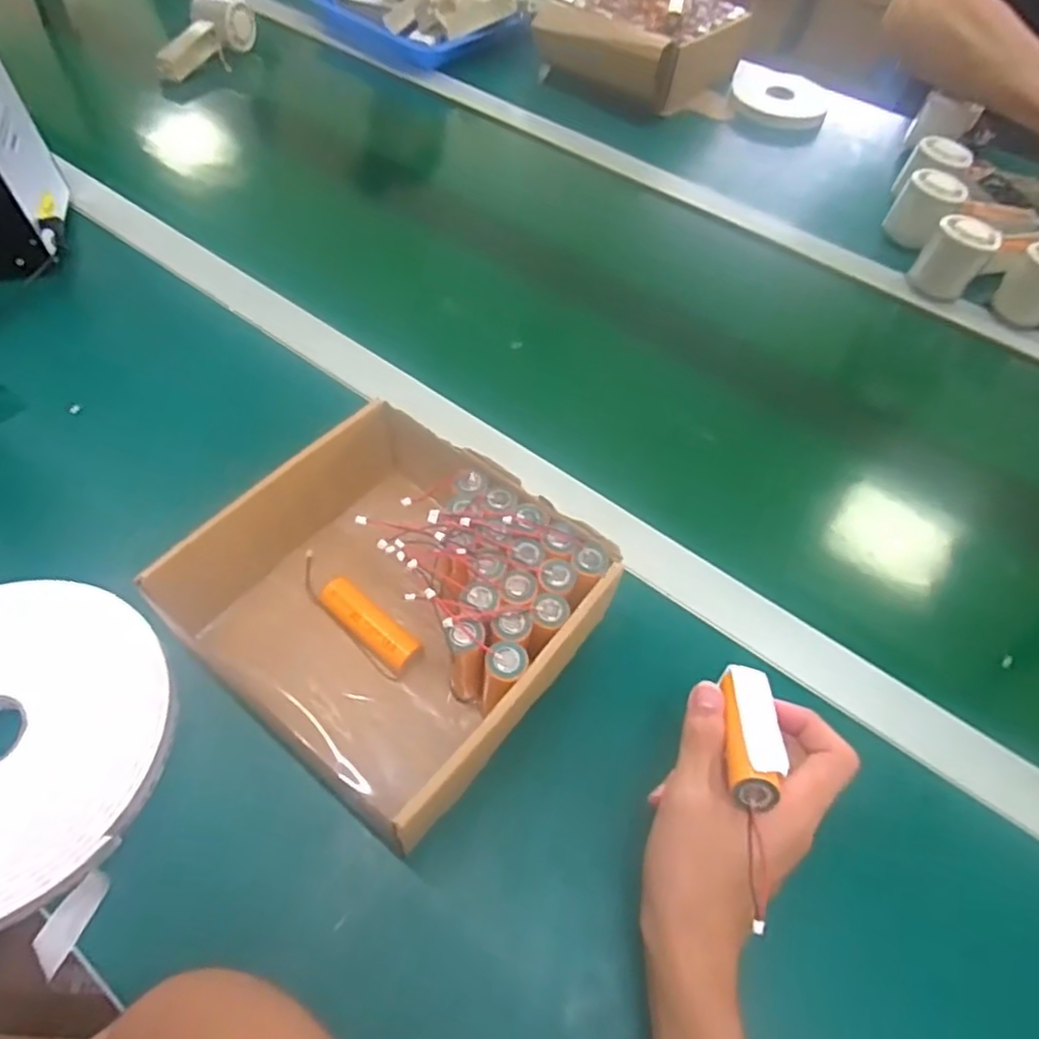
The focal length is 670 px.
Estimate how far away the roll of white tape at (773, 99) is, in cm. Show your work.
Edge pixels: (730, 88), (827, 111)
True size ≈ 13.2 cm
Size in the image = sqrt((827 - 730)^2 + (111 - 88)^2) = 100 px
Depth = focal length * true size / size in the image = 670 * 13.2 / 100 = 88.4 cm
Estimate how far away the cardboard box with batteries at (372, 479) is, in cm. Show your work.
Edge pixels: (188, 536), (461, 797)
True size ≈ 22.3 cm
Size in the image = sqrt((461 - 188)^2 + (797 - 536)^2) = 378 px
Depth = focal length * true size / size in the image = 670 * 22.3 / 378 = 39.5 cm
